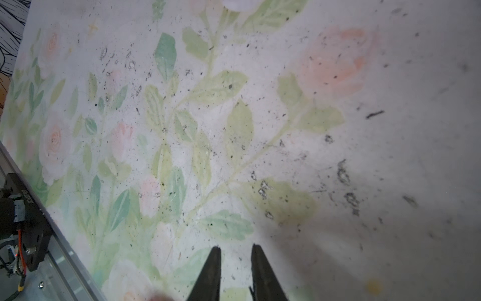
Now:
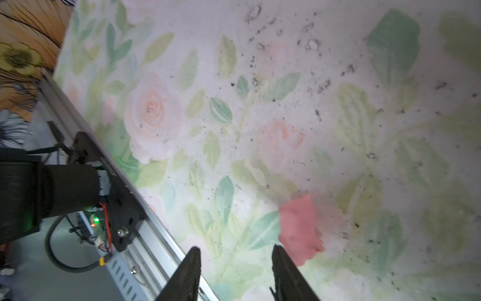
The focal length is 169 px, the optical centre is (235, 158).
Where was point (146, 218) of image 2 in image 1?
[52, 233]
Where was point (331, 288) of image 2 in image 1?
[155, 242]
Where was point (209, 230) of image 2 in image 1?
[88, 225]
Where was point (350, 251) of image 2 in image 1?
[161, 206]
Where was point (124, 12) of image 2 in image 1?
[39, 72]
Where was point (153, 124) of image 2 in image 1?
[55, 150]
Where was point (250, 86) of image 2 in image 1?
[105, 102]
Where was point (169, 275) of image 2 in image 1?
[68, 282]
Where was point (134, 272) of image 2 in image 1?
[41, 287]
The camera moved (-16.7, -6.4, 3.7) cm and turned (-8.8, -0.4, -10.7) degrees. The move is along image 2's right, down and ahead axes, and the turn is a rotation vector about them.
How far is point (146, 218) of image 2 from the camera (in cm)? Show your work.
Match in image 1: (52, 233)
Lens distortion: small, but non-square pixels can throw off triangulation
Depth by eye: about 22.9 cm
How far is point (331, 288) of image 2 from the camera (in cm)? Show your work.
Match in image 1: (155, 242)
Lens distortion: small, but non-square pixels can throw off triangulation
Depth by eye: about 13.8 cm
